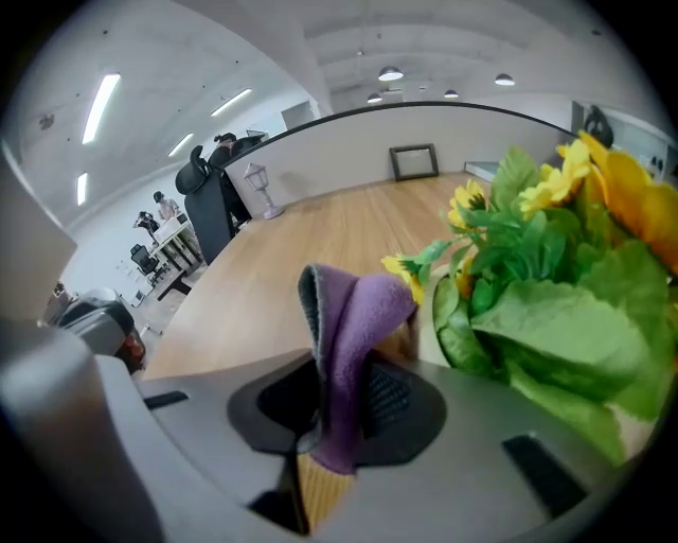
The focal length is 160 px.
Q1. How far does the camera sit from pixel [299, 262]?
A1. 27.8 cm

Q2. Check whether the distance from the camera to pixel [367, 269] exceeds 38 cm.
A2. no

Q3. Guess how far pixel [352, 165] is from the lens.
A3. 49.5 cm

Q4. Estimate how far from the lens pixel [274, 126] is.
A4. 337.8 cm

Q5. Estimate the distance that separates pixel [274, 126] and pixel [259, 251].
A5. 515.8 cm

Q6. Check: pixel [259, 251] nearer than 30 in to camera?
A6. yes

